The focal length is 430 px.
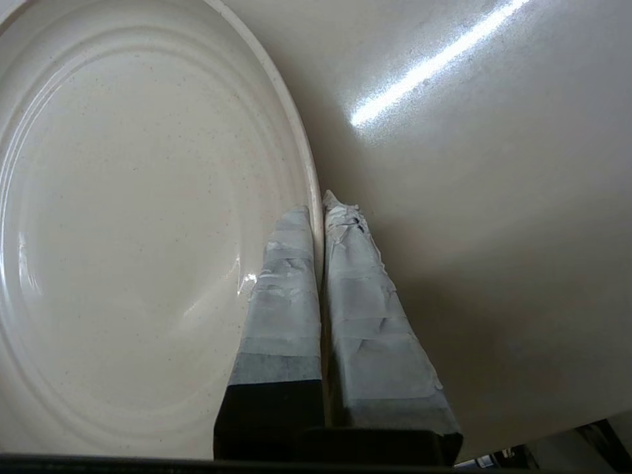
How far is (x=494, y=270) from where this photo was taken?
14.8cm

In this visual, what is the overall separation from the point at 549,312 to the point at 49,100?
0.227 m

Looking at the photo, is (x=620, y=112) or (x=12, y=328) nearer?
(x=620, y=112)

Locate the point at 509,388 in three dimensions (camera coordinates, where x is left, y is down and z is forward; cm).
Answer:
(-6.7, 5.3, 15.2)

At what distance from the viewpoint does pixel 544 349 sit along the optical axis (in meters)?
0.147

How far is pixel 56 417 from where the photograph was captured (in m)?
0.197

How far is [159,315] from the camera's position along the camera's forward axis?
7.34 inches

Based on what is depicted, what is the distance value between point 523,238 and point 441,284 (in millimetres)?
30

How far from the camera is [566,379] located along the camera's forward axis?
146 mm

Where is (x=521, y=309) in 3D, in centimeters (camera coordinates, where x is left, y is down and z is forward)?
(-6.8, 2.4, 14.7)

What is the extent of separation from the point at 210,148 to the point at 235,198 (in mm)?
23

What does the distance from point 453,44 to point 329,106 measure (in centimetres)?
4.6

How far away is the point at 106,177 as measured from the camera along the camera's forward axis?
188 millimetres

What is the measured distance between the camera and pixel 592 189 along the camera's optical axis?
136mm

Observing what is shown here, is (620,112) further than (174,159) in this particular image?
No

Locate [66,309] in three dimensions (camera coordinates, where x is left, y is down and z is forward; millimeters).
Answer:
(123, 36, 200)

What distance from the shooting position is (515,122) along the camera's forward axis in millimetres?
140

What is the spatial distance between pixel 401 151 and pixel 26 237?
186 millimetres

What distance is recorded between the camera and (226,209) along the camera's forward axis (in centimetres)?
17.2
